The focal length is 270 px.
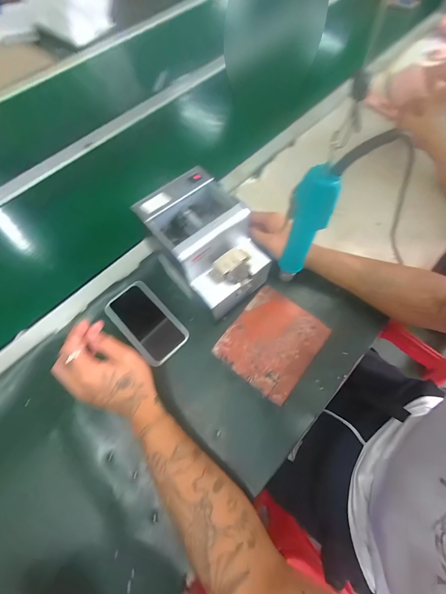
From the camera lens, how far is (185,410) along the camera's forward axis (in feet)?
1.402

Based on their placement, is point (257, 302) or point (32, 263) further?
point (32, 263)

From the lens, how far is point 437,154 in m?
0.601

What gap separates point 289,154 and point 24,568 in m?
0.847

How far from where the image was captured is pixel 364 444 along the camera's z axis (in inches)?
18.73

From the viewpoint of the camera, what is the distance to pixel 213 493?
323 millimetres

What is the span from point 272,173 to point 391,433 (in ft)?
1.830

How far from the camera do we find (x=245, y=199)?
0.615 meters

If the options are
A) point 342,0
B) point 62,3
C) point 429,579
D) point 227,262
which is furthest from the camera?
point 342,0

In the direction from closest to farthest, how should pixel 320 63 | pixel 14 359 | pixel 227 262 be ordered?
pixel 227 262 < pixel 14 359 < pixel 320 63

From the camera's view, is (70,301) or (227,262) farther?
(70,301)

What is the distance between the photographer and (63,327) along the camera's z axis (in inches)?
18.55

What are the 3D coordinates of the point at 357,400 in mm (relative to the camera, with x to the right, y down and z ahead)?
(259, 197, 502)

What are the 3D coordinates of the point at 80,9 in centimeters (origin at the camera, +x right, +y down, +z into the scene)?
(-40.7, -83.0, 79.2)

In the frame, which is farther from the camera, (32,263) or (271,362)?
(32,263)

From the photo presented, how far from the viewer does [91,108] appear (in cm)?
103.2

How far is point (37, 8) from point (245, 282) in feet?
3.689

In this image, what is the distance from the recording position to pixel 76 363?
346 millimetres

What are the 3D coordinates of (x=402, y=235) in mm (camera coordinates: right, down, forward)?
(382, -131, 553)

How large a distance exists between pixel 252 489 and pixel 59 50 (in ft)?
4.015

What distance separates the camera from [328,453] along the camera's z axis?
551mm

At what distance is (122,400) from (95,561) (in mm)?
229

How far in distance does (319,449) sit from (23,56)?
1375 mm
